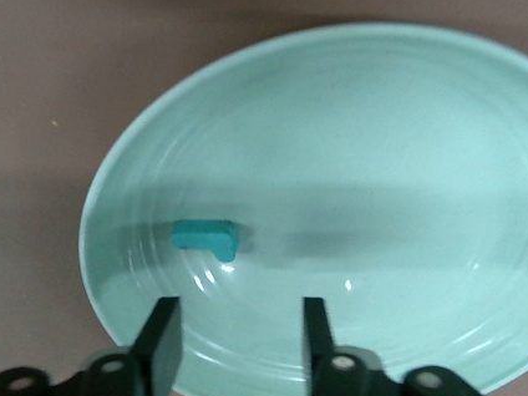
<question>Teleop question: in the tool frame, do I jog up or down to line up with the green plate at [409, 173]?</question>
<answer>Up.</answer>
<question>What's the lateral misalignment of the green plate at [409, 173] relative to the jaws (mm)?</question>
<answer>Right by 63 mm.</answer>
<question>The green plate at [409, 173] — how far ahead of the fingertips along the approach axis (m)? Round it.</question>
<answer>~0.02 m.</answer>
